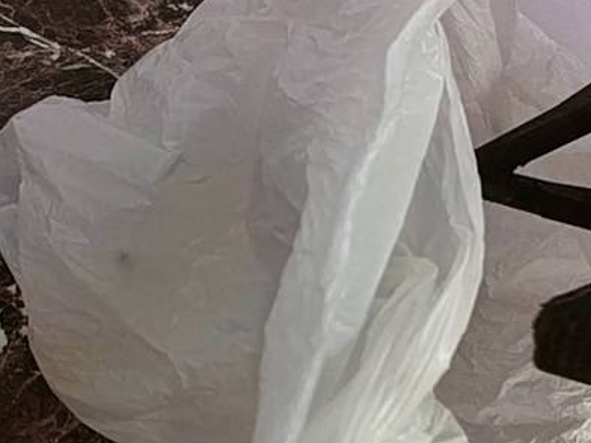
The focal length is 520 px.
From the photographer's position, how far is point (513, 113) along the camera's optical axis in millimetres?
238

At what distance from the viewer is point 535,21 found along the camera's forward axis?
2.274 ft

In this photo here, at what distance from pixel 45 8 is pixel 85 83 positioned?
3.17 inches

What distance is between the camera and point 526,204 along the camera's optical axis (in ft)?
0.537

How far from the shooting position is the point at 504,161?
0.508 feet

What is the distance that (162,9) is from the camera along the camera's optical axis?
1.318 feet

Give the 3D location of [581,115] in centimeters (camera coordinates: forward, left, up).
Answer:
(14.4, -9.0, 3.5)

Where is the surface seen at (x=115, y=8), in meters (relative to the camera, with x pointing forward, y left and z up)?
(0.372, 0.141, 0.172)

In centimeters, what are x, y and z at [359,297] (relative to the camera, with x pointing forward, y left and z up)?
(8.2, -1.0, -1.2)

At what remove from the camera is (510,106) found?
0.236 m

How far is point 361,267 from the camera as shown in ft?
0.272

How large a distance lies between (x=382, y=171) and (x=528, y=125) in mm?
90

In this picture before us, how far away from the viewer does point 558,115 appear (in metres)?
0.146

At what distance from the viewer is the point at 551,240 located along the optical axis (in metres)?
0.247

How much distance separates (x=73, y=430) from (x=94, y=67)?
239 mm
